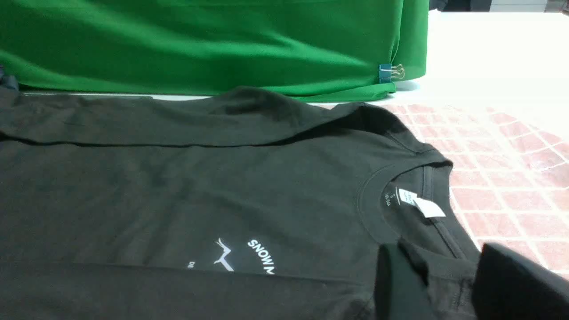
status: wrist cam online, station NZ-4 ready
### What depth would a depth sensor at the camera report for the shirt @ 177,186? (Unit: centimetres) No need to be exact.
44

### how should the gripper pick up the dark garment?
pinch a fold gently, don't yank

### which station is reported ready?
NZ-4

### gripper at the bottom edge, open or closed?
looks partly open

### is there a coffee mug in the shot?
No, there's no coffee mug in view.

